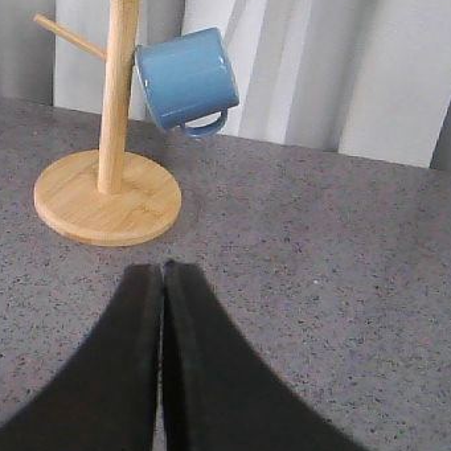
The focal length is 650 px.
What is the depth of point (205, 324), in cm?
8.9
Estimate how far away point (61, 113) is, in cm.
71.2
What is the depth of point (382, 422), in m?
0.42
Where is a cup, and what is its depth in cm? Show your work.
Pixel: (185, 73)
Edges: (145, 98), (232, 75)
Apparent size = √((232 − 145)² + (98 − 75)²) = 90 px
Physical size ≈ 6.8 cm
Depth = focal length × physical size ÷ apparent size = 650 × 6.8 ÷ 90 = 49.1 cm
